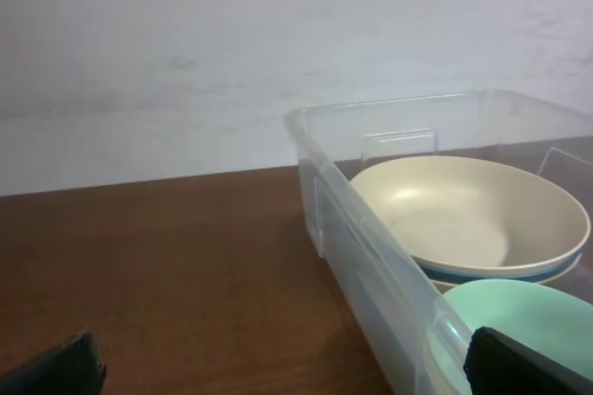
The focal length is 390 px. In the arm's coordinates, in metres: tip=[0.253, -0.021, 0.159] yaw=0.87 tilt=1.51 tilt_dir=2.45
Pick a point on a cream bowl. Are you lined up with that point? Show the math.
Cream bowl: at (485, 223)
Spot straight below the gripper: below the picture
Offset right in the picture: about 0.199 m
Offset up in the picture: about 0.276 m
Picture right, in the arm's axes = (cos(yaw), sin(yaw)) = (cos(0.87), sin(0.87)) = (0.645, 0.764)
Picture up, in the arm's axes = (-sin(yaw), cos(yaw)) = (-0.764, 0.645)
Move = offset right * picture right + offset up * picture up = 0.199 * (0.645, 0.764) + 0.276 * (-0.764, 0.645) = (-0.083, 0.330) m
Target = tip + move = (0.253, -0.021) + (-0.083, 0.330) = (0.170, 0.309) m
Length of the move = sqrt((-0.083)^2 + 0.330^2) = 0.340 m
Lined up (within 0.02 m)? 0.340 >= 0.02, so no
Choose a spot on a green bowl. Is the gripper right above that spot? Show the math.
Green bowl: at (562, 326)
Spot straight below the gripper: below the picture
Offset right in the picture: about 0.174 m
Offset up in the picture: about 0.115 m
Picture right, in the arm's axes = (cos(yaw), sin(yaw)) = (cos(0.87), sin(0.87)) = (0.645, 0.764)
Picture up, in the arm's axes = (-sin(yaw), cos(yaw)) = (-0.764, 0.645)
Move = offset right * picture right + offset up * picture up = 0.174 * (0.645, 0.764) + 0.115 * (-0.764, 0.645) = (0.024, 0.207) m
Target = tip + move = (0.253, -0.021) + (0.024, 0.207) = (0.277, 0.186) m
Length of the move = sqrt(0.024^2 + 0.207^2) = 0.208 m
Lined up (within 0.02 m)? 0.208 >= 0.02, so no
